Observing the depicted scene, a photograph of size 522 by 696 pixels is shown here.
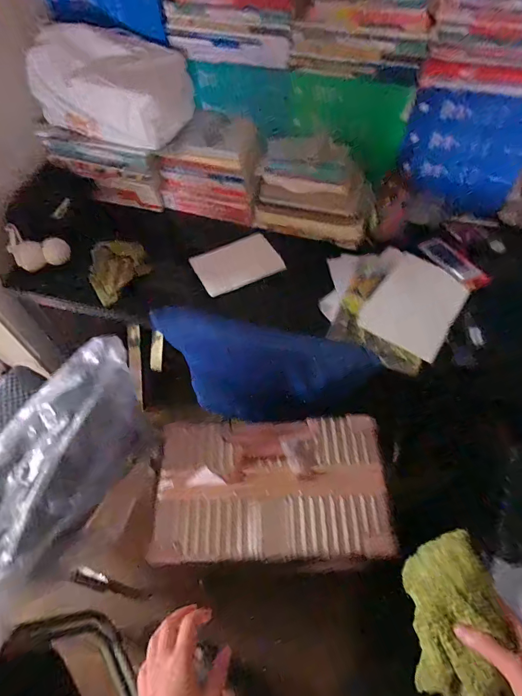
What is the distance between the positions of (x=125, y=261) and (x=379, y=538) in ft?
2.74

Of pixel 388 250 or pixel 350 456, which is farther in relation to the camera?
pixel 388 250

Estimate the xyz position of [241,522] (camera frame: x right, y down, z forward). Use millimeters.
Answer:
(-36, 326, 757)

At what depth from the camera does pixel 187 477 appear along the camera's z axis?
788mm

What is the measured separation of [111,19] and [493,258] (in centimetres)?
108.8

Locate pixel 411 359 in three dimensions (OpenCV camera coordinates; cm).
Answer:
(33.4, 2.6, 89.8)

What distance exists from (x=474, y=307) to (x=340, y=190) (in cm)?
43.9

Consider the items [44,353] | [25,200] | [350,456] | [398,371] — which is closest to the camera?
[350,456]

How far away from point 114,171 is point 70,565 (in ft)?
3.72

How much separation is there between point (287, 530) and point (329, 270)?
2.050 ft

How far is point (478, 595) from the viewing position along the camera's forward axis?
0.40m

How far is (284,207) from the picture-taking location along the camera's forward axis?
3.546ft

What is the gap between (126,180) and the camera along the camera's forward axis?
3.626ft

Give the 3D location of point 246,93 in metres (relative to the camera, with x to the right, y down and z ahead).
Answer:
(-0.037, -0.638, 1.012)

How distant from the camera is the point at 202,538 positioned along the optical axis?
0.74 metres

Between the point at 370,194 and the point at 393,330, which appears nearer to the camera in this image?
the point at 370,194

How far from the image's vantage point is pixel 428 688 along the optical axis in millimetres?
404

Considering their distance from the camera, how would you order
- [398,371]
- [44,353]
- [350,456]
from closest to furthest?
[350,456], [398,371], [44,353]

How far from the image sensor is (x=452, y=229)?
111.1 centimetres

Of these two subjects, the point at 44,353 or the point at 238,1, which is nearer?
the point at 238,1

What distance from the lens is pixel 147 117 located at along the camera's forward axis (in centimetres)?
90.6

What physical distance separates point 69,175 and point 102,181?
84mm

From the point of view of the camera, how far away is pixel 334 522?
754mm
